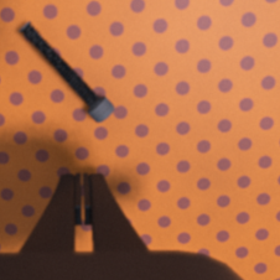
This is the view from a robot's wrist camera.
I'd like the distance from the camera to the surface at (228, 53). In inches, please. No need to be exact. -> 6 inches.
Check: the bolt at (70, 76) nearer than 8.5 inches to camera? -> Yep.
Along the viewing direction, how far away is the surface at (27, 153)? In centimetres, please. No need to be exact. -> 14 centimetres.
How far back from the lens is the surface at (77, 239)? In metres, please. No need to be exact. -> 0.16 metres.
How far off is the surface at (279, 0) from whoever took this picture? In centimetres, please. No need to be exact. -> 14 centimetres.
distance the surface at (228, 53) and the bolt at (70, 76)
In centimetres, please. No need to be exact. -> 6 centimetres.
